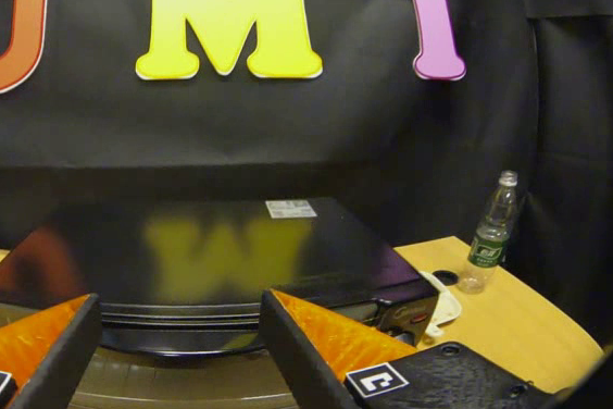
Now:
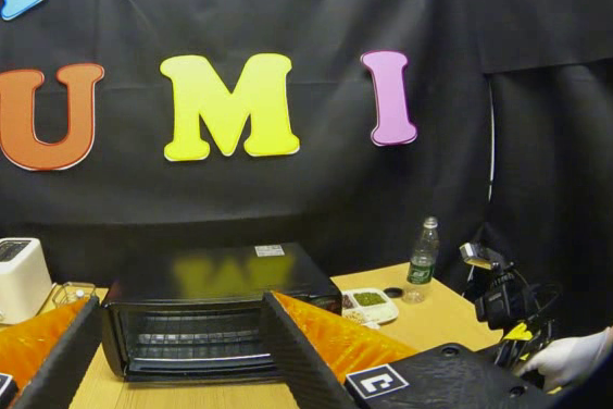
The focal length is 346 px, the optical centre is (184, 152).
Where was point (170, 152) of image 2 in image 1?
[144, 68]
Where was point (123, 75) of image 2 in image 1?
out of view
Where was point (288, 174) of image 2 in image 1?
[307, 106]
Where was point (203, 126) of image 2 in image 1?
[191, 35]
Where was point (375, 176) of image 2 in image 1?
[417, 119]
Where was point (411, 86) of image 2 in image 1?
[455, 14]
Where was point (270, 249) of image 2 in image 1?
[290, 206]
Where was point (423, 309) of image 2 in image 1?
[484, 302]
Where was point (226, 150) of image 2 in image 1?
[222, 67]
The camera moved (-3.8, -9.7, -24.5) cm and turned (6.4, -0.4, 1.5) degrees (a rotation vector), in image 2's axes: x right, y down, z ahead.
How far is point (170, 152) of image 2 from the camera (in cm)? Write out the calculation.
Same point in image 1: (144, 68)
Lens distortion: too large to triangulate
Depth by eye ≈ 85.5 cm
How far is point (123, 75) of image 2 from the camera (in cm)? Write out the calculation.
Same point in image 1: out of view, so can't triangulate
Depth by eye ≈ 87.0 cm
